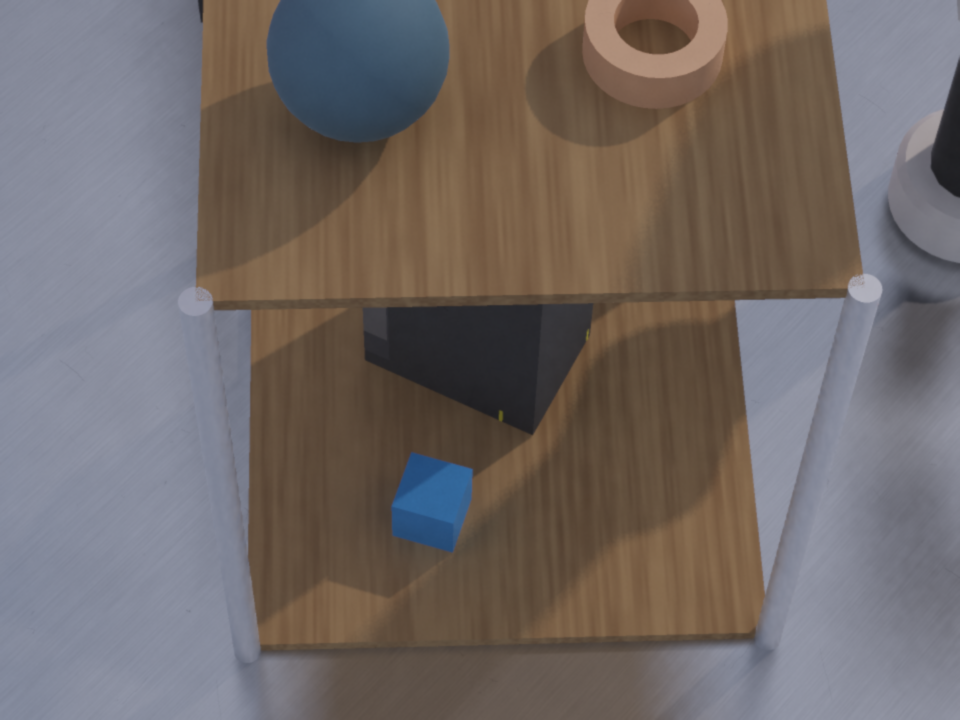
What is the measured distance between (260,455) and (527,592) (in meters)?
0.146

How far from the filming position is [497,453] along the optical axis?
3.955ft

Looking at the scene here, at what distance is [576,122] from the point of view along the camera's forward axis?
0.941 meters

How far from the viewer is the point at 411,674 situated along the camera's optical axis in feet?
3.783

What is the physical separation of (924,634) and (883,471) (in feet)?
0.285

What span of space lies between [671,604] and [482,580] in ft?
0.291

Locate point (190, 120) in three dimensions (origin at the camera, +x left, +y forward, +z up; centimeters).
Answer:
(15.1, 131.1, 12.5)

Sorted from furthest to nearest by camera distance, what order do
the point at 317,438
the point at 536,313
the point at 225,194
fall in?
1. the point at 317,438
2. the point at 536,313
3. the point at 225,194

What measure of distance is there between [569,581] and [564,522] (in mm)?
31

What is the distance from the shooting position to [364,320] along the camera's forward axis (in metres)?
1.197

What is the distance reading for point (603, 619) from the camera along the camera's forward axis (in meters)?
1.162

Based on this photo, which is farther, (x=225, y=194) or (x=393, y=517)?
(x=393, y=517)

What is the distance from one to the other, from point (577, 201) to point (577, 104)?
4.4 centimetres

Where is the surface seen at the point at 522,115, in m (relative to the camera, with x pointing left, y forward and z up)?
(-0.016, 0.942, 0.092)

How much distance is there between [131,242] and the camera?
1.272 metres

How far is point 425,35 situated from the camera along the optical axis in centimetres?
89.2

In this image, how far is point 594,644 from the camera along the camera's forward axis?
116.2cm

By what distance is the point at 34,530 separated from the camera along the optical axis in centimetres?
118.7

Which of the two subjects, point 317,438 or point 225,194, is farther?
point 317,438

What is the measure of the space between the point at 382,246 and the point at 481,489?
1.000 ft

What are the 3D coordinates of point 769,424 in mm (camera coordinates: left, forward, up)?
(-141, 1224, -31)

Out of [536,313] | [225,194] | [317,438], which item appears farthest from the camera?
[317,438]
